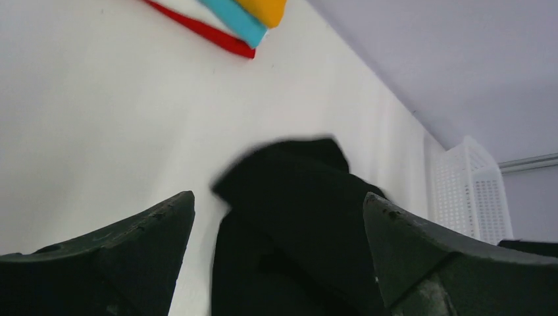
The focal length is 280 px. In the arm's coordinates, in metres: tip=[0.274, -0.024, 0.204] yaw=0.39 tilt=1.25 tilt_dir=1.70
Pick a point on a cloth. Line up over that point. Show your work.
Cloth: at (293, 264)
Where the gripper would land: (159, 219)
Error right in the picture ≈ 0.155 m
Error up in the picture ≈ -0.047 m
Picture right, in the arm's axes = (cos(yaw), sin(yaw)) = (cos(0.39), sin(0.39)) = (0.925, 0.380)
Picture up, in the arm's axes = (-sin(yaw), cos(yaw)) = (-0.380, 0.925)
Move = error right × picture right + error up × picture up = 0.155 × (0.925, 0.380) + (-0.047) × (-0.380, 0.925) = (0.161, 0.015) m
New position = tip + move = (0.274, -0.024) + (0.161, 0.015) = (0.435, -0.009) m
Length of the move = √(0.161² + 0.015²) = 0.162 m
Lined up already (within 0.02 m)? 0.162 ≥ 0.02, so no
